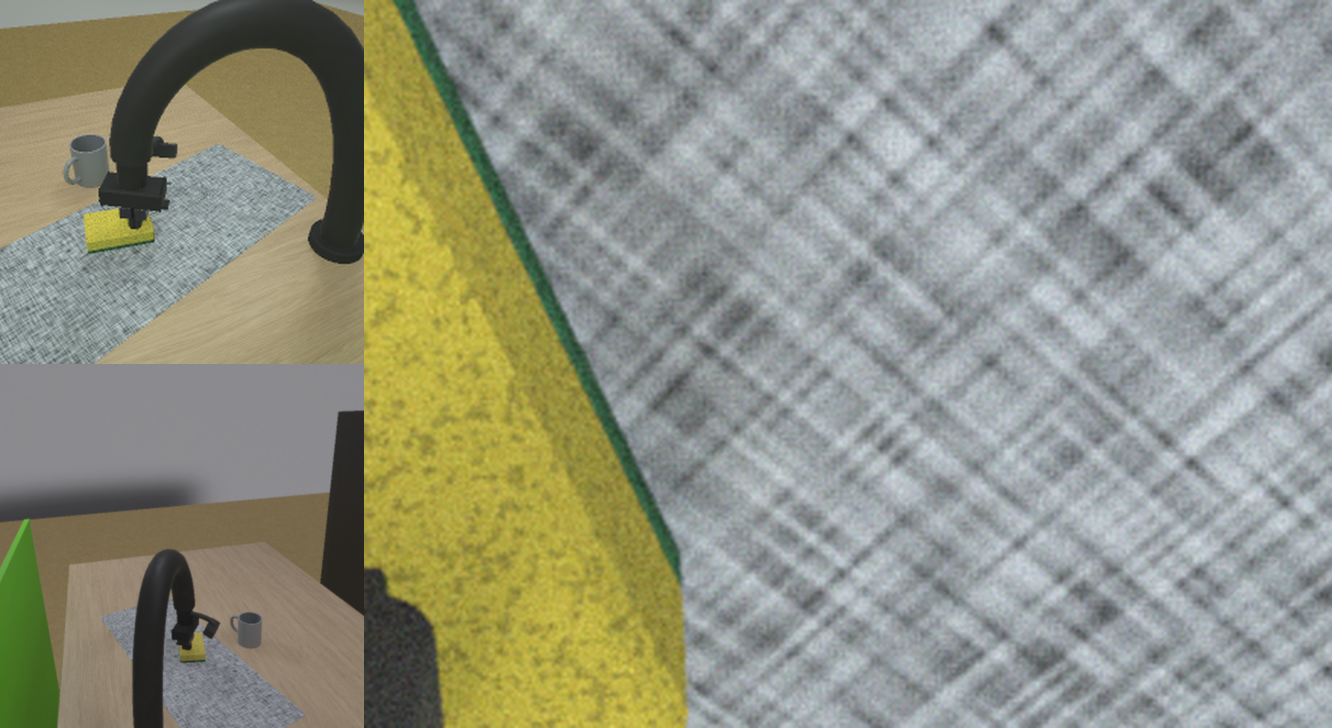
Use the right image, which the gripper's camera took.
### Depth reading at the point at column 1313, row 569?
15.0cm.

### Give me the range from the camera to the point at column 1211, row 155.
12.6cm.

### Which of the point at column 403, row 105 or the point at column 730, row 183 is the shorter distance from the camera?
The point at column 403, row 105.

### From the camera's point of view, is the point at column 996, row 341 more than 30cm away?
No.

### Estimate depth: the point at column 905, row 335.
13.0cm.

